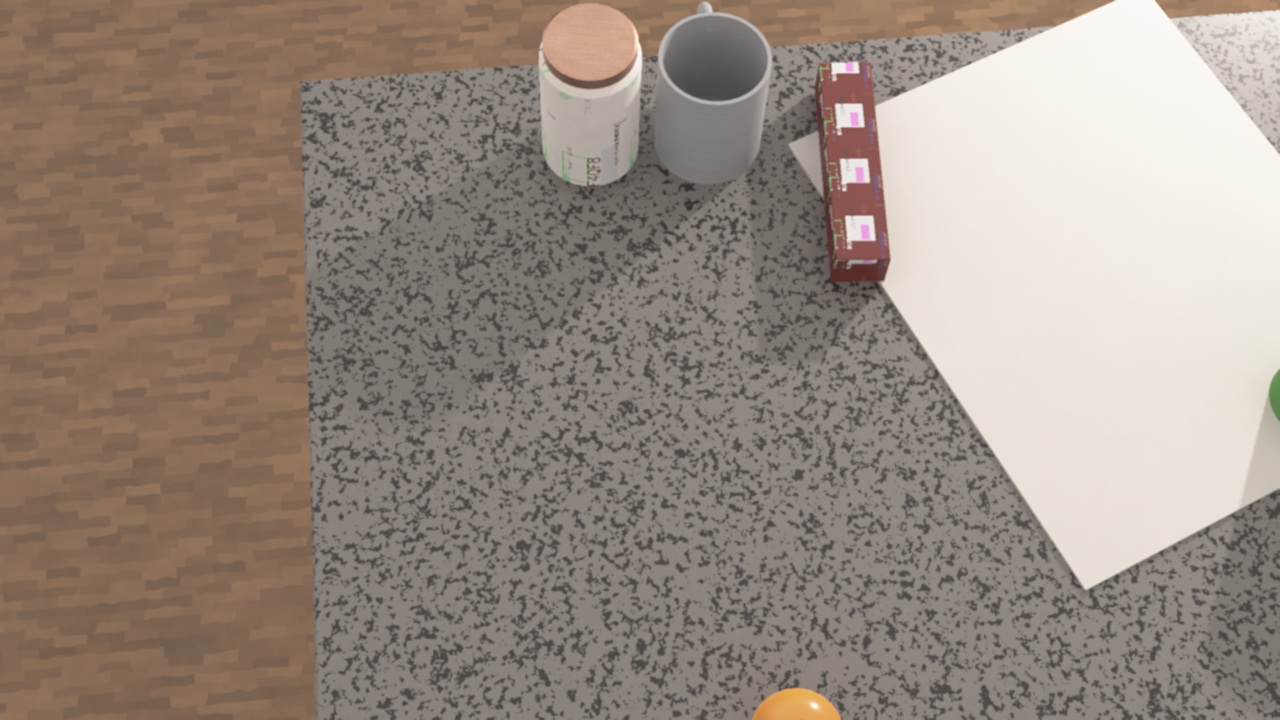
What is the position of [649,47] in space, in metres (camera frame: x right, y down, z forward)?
(0.013, -0.440, 2.520)

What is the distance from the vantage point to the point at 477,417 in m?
1.345

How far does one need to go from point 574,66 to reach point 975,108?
36.6 cm

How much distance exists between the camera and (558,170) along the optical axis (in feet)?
4.692

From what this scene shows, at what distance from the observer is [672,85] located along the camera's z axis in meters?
1.353

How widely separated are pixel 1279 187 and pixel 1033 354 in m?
0.266

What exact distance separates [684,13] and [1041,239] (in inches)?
48.01

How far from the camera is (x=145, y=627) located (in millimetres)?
2118

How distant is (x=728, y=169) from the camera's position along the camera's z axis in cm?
143.0

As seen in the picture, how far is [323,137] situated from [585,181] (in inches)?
8.63

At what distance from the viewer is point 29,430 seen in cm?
223.0

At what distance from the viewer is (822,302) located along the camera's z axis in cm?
139.7

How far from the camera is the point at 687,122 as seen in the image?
54.13 inches

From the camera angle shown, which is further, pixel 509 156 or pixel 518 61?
pixel 518 61

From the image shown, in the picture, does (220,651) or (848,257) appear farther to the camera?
(220,651)

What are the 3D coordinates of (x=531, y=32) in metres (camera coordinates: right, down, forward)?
(-0.153, -0.463, 2.527)

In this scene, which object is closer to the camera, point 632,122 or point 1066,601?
point 1066,601

